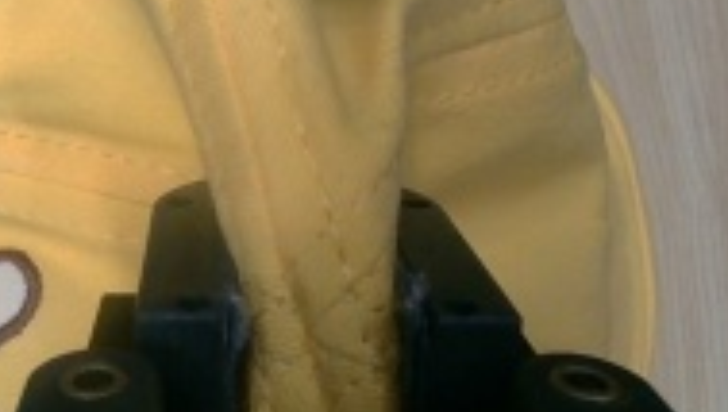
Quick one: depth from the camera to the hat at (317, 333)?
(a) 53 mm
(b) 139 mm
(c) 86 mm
c
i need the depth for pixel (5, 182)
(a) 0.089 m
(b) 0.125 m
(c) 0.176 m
b
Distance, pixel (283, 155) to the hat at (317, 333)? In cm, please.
1.8 cm.
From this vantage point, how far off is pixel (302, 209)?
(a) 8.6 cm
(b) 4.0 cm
a
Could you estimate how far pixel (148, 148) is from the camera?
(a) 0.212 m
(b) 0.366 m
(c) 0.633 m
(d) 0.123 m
d
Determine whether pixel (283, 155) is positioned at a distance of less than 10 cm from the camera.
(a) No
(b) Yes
b
